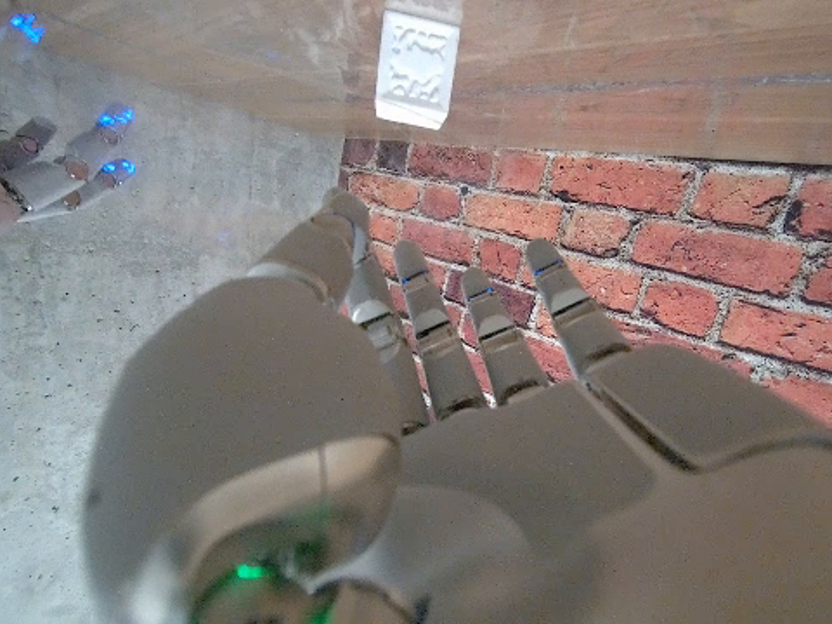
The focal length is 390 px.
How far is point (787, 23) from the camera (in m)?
0.200
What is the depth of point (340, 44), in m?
0.331
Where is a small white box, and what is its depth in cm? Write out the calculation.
Location: (418, 65)
Endpoints: (378, 65), (453, 76)
Size in pixels = √((453 − 378)² + (76 − 65)²) = 76 px
True size ≈ 5.3 cm
Depth = focal length × true size / size in pixels = 390 × 5.3 / 76 = 27.2 cm
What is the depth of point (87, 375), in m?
0.695
